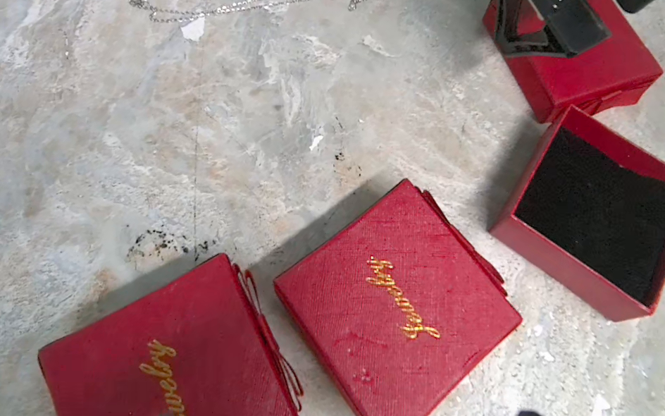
Does point <298, 252> lie beyond 10 cm of the camera? Yes or no?

yes

Which object has the greater depth, point <498, 305> or point <511, 119>?

point <511, 119>

what's the real distance point <175, 251> to point <298, 252>

6.6 cm

how far away is point <175, 251> from the camera in this shot

26.2 cm

i need the depth for point <72, 209>

26.6 cm

How far are point <498, 305> and point <290, 213> from each other?

11.9 cm

I want to know how far point <58, 300> is from the camera.

25.1 cm

